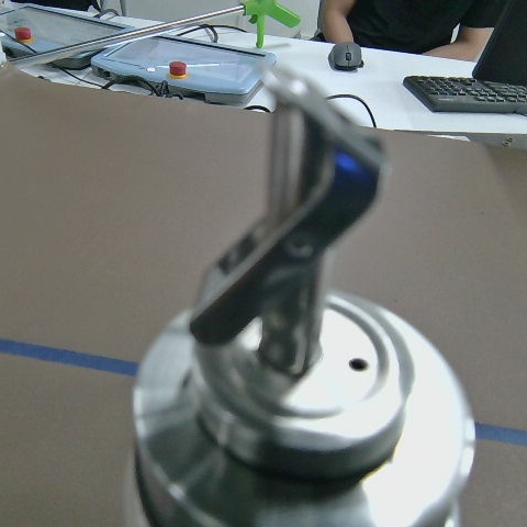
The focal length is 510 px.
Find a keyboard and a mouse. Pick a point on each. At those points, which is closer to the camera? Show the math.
Keyboard: at (444, 93), depth: about 94.1 cm
Mouse: at (346, 54), depth: about 105.4 cm
Comparison: 94.1 < 105.4
Closer: keyboard
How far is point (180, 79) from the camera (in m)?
0.850
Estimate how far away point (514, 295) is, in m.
0.384
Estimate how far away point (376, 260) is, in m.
0.404
